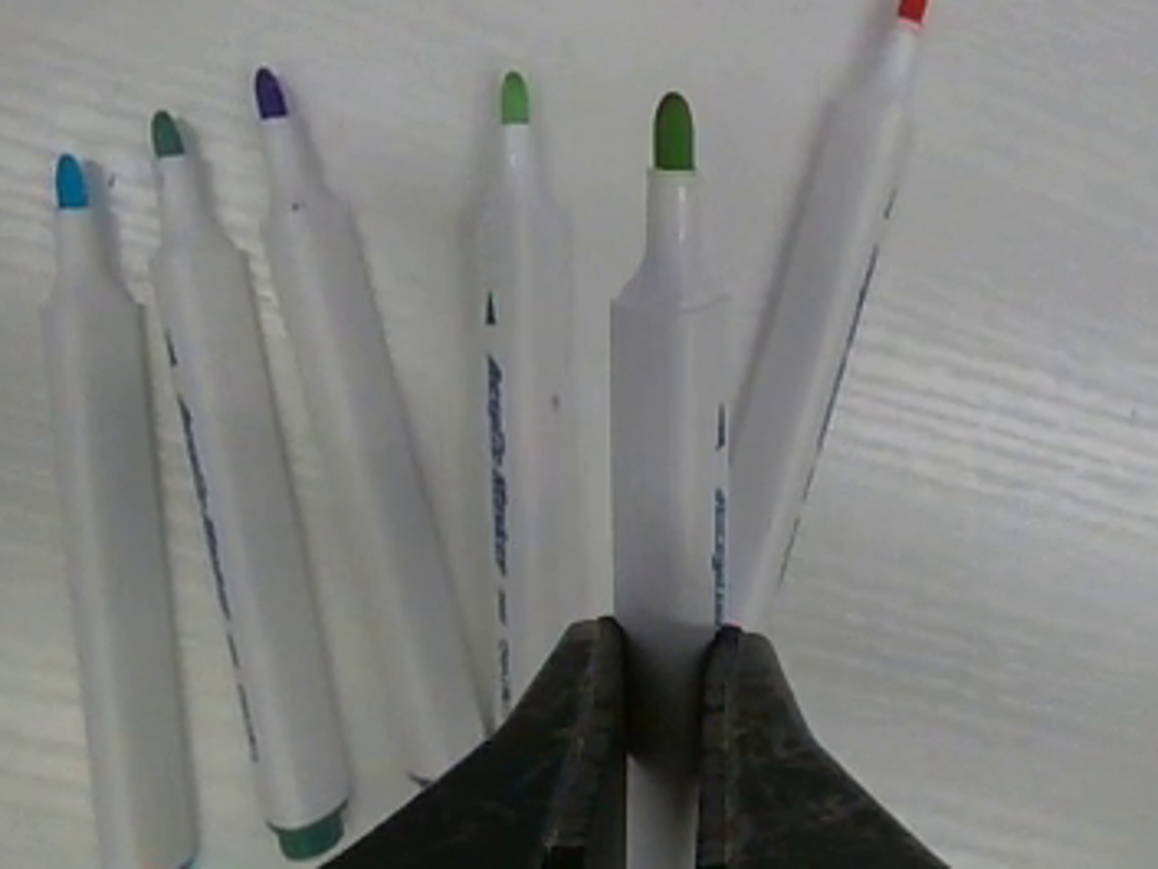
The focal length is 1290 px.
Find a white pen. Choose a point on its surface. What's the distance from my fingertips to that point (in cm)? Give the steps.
Where the fingertips would meet: pixel (673, 653), depth ≈ 14.9 cm
White pen: pixel (201, 273), depth ≈ 18.5 cm
Ahead = object depth − fingertip depth = 18.5 − 14.9 = 3.6 cm
Right of the fingertips ≈ -7.0 cm
Down from the fingertips ≈ -5.1 cm
Straight-line distance = √(ahead² + right² + down²) = √(3.6² + (-7.0)² + (-5.1)²) = 9.4 cm
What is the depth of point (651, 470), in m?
0.14
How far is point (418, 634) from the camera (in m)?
0.20
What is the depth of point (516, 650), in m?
0.20
